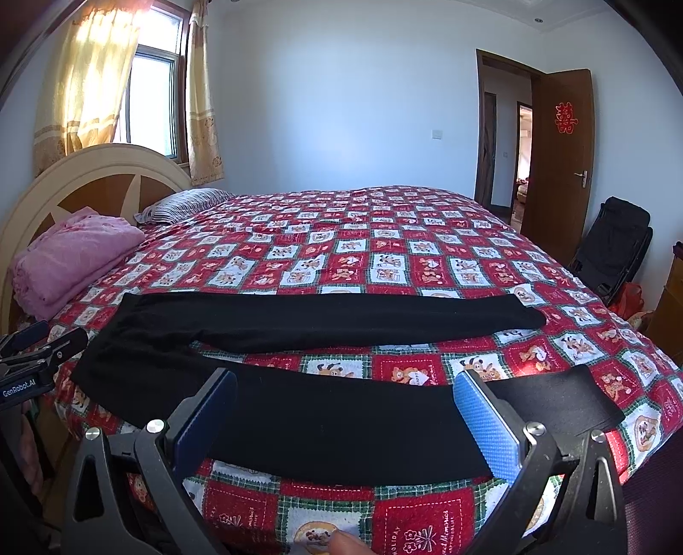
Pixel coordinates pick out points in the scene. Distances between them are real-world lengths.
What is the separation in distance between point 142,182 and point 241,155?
4.211ft

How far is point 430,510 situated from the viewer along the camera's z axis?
6.68 inches

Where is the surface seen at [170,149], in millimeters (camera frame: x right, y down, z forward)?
(-1292, -1095, 1453)

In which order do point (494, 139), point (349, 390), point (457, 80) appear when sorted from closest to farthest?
point (349, 390)
point (457, 80)
point (494, 139)

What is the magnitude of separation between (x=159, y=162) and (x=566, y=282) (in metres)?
2.002

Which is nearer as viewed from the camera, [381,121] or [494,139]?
[381,121]

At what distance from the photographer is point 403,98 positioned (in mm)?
1829

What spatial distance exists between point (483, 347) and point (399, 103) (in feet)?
7.709

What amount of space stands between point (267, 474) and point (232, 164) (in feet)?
8.689

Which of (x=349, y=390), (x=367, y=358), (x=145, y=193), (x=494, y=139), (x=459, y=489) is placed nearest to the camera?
(x=459, y=489)

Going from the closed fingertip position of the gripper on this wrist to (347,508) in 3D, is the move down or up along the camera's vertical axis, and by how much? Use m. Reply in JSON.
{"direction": "down", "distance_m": 0.157}

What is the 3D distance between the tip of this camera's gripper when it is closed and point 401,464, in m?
0.164

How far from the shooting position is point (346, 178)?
7.434ft

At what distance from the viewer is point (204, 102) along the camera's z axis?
1.371 meters

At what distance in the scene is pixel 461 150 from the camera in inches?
80.03

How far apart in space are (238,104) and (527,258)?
258.0cm

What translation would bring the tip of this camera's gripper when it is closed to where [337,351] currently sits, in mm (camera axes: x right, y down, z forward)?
(-9, 41, 224)

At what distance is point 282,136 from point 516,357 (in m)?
2.464

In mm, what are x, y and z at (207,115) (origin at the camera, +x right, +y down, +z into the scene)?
(-1006, -1336, 1435)

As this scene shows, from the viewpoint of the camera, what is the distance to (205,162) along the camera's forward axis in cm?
158.7

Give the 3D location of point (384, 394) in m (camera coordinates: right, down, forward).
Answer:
(0.048, 0.114, 0.285)

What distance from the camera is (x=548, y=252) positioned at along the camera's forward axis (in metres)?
2.053

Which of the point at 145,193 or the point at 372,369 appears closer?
the point at 372,369

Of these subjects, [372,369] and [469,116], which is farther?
[469,116]

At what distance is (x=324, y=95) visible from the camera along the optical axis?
185.5 centimetres

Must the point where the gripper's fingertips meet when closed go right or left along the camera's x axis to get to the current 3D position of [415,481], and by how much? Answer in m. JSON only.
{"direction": "right", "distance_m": 0.068}

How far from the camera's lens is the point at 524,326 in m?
0.363
